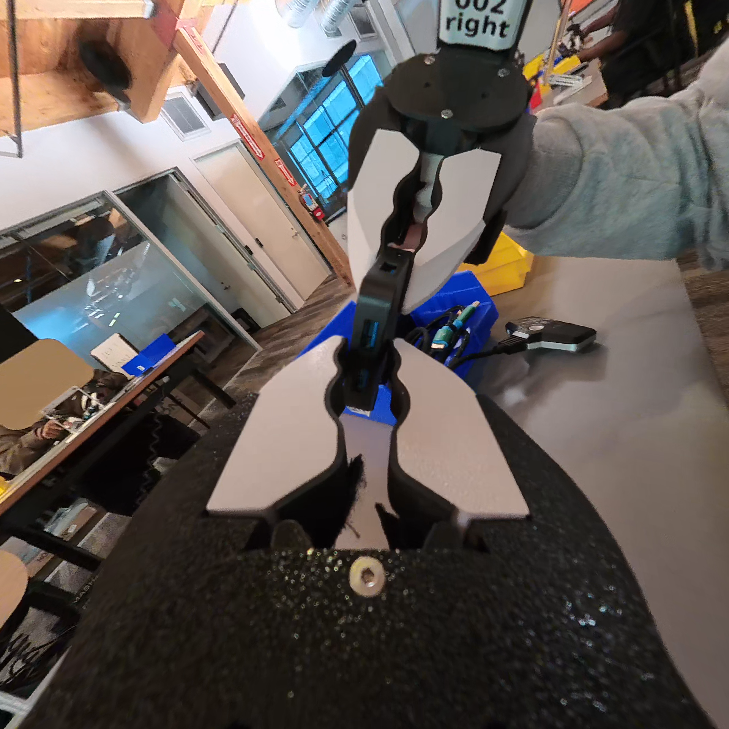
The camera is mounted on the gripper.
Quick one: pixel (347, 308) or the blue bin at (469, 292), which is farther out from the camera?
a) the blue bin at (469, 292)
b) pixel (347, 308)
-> b
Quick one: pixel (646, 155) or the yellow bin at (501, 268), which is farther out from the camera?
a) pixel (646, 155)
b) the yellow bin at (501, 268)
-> b
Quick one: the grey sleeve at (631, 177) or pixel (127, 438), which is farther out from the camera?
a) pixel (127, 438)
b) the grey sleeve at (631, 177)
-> a
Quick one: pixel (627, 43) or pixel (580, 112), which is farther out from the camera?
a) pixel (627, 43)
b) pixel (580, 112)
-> a
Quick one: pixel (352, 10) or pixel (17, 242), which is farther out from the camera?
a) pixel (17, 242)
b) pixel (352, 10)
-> b
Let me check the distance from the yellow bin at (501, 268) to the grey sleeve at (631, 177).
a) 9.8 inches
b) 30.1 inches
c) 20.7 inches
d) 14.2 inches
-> a
